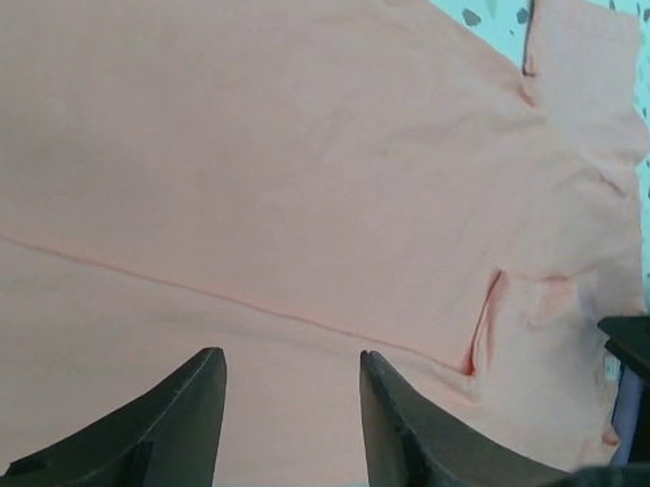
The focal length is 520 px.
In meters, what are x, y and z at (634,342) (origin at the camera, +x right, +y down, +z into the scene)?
(0.269, 0.086, 0.447)

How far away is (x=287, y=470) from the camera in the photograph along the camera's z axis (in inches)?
12.75

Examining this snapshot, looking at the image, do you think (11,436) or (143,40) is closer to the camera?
(11,436)

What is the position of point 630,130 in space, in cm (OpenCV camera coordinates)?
(32.1, -11.9, 55.3)

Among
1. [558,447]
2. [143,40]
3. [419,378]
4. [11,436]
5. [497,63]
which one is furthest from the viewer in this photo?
[558,447]

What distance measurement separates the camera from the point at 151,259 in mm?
271

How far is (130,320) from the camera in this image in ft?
0.872

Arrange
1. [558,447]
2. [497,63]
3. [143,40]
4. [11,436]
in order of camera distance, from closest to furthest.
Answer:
[11,436]
[143,40]
[497,63]
[558,447]

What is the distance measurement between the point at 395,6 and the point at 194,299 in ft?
0.783

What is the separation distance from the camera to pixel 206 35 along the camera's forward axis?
28.4 cm

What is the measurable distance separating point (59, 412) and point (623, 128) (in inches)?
22.38

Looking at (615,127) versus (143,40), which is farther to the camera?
(615,127)

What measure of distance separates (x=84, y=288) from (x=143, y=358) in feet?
0.156

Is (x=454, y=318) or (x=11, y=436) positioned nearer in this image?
(x=11, y=436)

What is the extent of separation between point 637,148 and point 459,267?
30.2 centimetres

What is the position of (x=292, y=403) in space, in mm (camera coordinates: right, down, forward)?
(-20, 102, 324)

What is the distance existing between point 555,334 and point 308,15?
363 millimetres

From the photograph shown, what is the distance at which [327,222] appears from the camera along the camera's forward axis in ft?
1.098

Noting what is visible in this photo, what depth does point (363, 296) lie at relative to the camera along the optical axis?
1.160ft

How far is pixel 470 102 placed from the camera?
1.338 feet

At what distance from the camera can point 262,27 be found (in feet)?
0.996

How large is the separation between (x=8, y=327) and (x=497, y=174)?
0.361 metres

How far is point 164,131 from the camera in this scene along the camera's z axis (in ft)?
0.896
